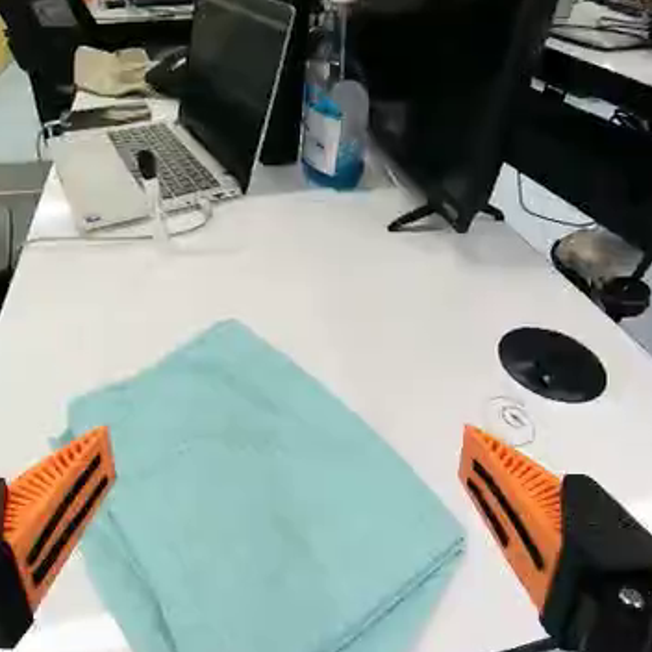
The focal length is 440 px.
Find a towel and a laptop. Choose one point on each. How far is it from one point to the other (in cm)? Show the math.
Towel: at (273, 554), depth ~ 27.4 cm
Laptop: at (208, 150), depth ~ 70.4 cm
Gap across the image ~ 44.5 cm
Depth gap = 70.4 - 27.4 = 43.0 cm
Distance = sqrt(gap across the image**2 + depth gap**2) = sqrt(44.5**2 + 43.0**2) = 61.9 cm
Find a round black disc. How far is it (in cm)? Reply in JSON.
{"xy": [545, 360], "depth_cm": 39.9}
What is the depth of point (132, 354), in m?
0.41
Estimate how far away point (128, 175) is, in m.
0.64
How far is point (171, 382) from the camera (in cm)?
36.3
